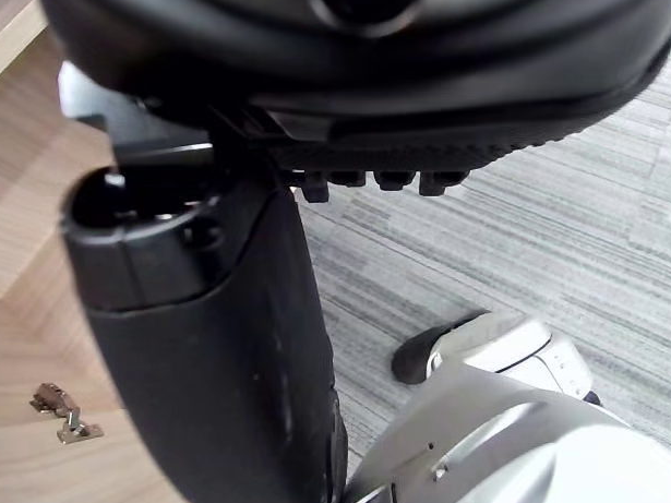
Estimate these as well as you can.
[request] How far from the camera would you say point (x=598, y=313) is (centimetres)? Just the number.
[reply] 53.7
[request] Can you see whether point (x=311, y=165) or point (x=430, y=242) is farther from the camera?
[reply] point (x=430, y=242)
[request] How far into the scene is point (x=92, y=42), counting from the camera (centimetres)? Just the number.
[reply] 4.4
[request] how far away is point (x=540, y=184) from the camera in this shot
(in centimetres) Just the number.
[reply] 63.0
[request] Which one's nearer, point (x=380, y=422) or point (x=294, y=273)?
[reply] point (x=294, y=273)
